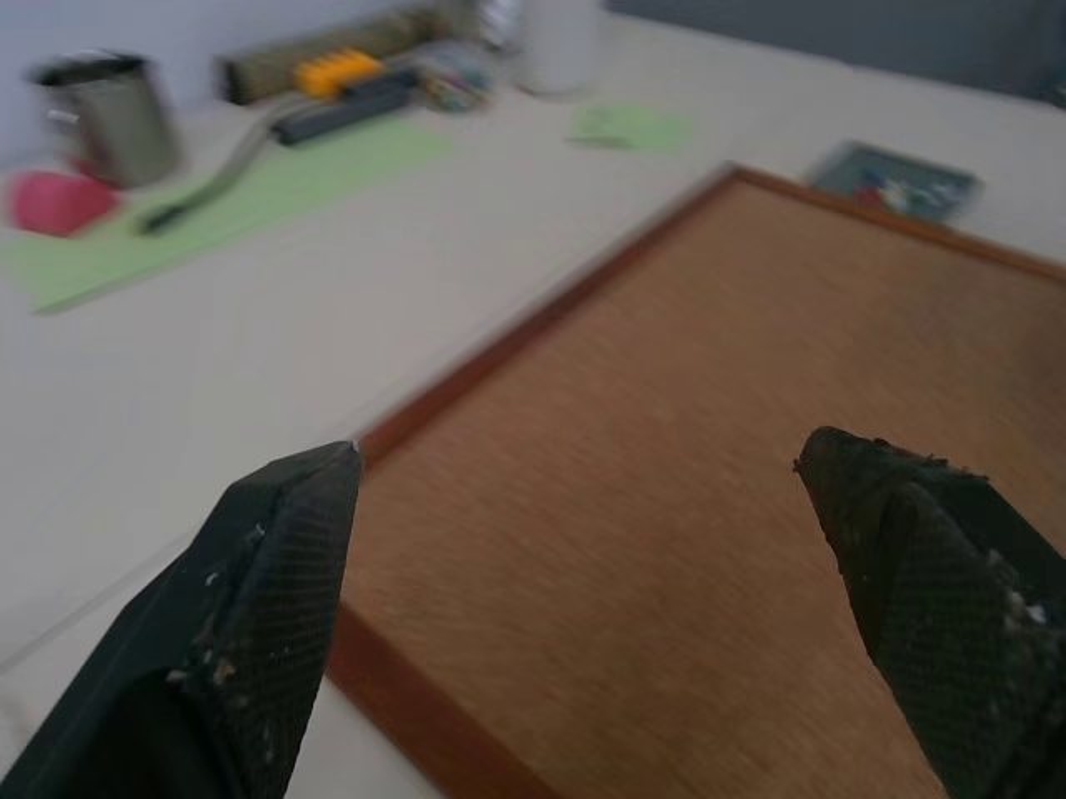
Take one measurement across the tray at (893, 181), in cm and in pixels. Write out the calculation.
Physical size ≈ 10.1 cm
Edges: (825, 163), (966, 202)
Size in pixels = √((966 - 825)² + (202 - 163)²) = 146 px
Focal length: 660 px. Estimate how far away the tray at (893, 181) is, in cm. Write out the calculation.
Depth = focal length · physical size / size in pixels = 660 · 10.1 / 146 = 45.7 cm
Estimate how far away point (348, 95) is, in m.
0.582
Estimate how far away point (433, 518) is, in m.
0.245
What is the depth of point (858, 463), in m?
0.086
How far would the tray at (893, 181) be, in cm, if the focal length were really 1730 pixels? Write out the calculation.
Depth = focal length · physical size / size in pixels = 1730 · 10.1 / 146 = 119.7 cm
